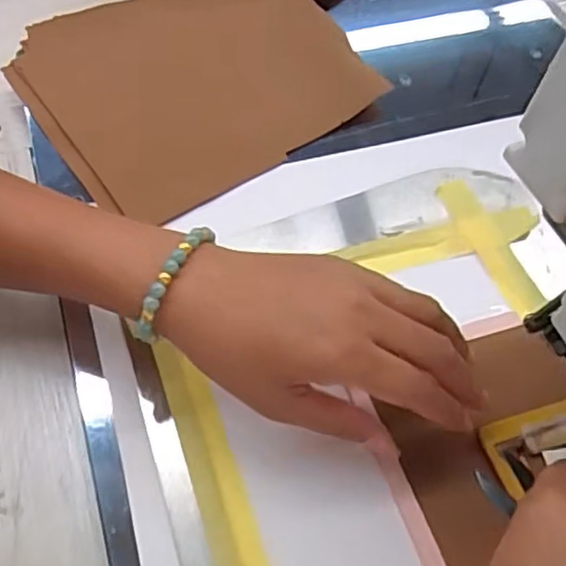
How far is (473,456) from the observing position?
358 mm

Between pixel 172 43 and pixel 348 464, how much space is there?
12.97 inches

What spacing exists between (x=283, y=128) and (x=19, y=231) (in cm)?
21.6

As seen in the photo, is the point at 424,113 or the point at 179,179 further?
the point at 424,113

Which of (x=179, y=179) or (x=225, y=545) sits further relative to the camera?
(x=179, y=179)

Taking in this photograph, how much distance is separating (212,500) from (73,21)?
393 mm

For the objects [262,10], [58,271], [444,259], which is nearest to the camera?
[58,271]

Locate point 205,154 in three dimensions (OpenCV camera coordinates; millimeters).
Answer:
(-56, -91, 443)

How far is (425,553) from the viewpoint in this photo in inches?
13.05

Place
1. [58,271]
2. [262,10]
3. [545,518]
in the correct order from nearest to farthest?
[545,518] < [58,271] < [262,10]

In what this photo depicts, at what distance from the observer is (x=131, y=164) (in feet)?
1.416

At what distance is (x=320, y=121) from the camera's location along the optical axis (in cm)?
46.7

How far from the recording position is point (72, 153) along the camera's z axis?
0.425m

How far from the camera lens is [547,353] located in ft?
1.320

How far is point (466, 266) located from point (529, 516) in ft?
0.588

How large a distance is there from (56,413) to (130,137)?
19.2cm

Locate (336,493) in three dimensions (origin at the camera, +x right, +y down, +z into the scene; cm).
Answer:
(2.4, 10.3, 34.1)

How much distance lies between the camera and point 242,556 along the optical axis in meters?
0.322

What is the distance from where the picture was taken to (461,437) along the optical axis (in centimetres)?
36.1

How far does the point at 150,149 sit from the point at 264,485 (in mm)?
232

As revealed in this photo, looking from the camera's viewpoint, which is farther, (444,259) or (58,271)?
(444,259)

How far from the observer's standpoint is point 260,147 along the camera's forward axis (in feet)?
1.483

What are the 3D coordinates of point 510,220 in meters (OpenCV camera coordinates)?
(0.147, -0.044, 0.443)
